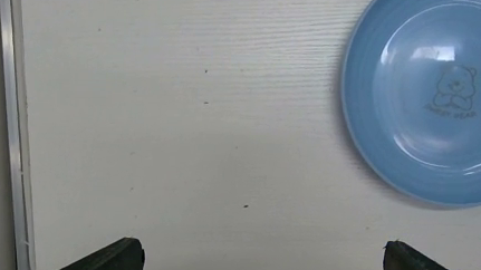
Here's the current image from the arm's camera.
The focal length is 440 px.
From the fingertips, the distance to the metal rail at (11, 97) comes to 35 centimetres.
